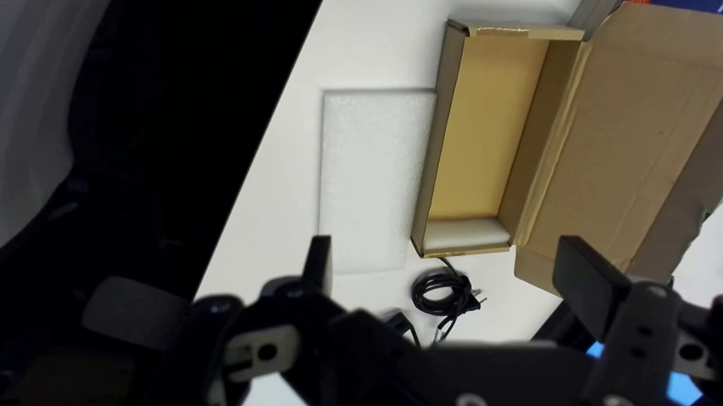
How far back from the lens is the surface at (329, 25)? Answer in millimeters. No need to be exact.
379 millimetres
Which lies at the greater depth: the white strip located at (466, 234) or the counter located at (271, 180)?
the white strip
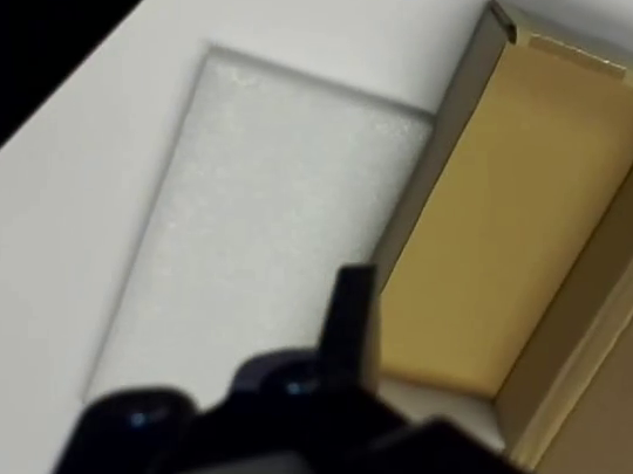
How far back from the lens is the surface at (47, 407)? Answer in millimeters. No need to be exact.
521 millimetres
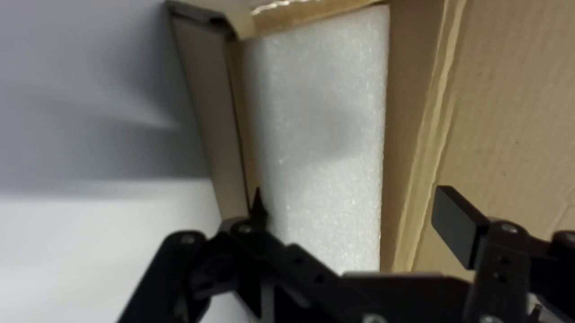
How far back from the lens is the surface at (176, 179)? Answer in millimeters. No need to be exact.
153 millimetres
